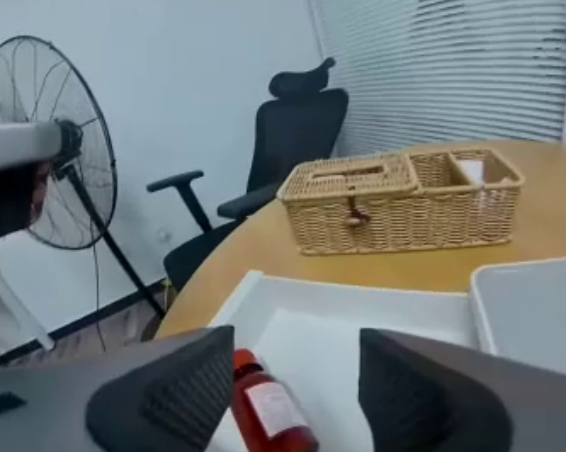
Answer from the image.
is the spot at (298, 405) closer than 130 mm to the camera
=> nope
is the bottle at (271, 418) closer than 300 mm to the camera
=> yep
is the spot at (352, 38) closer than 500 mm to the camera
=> nope
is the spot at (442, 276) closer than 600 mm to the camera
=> yep
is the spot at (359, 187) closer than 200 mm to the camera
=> nope
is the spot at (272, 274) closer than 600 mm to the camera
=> yep
